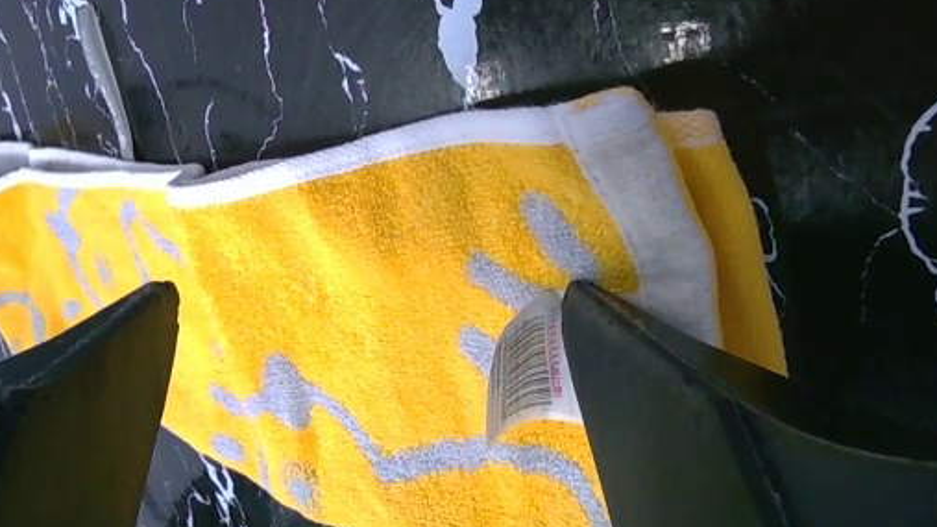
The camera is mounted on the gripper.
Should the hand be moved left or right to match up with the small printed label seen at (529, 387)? right
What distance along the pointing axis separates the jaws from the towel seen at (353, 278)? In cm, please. approximately 2.6 centimeters
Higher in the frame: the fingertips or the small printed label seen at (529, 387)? the fingertips
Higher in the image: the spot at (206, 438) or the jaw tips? the jaw tips
